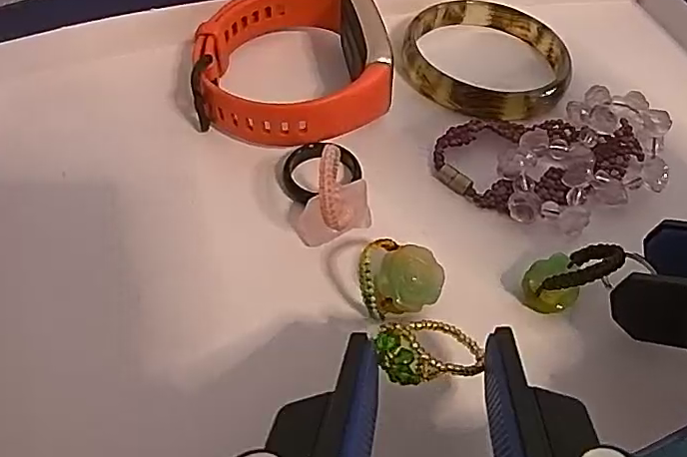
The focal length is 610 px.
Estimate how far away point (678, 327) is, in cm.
13.1
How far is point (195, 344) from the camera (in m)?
0.135
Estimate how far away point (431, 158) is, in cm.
18.5
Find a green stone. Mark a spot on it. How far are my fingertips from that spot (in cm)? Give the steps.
Where the fingertips would meet: at (425, 355), depth ≈ 13.1 cm
Green stone: at (407, 278), depth ≈ 14.5 cm
Ahead = object depth − fingertip depth = 14.5 − 13.1 = 1.4 cm
Right of the fingertips ≈ -0.4 cm
Down from the fingertips ≈ -1.5 cm
Straight-line distance = √(ahead² + right² + down²) = √(1.4² + (-0.4)² + (-1.5)²) = 2.1 cm
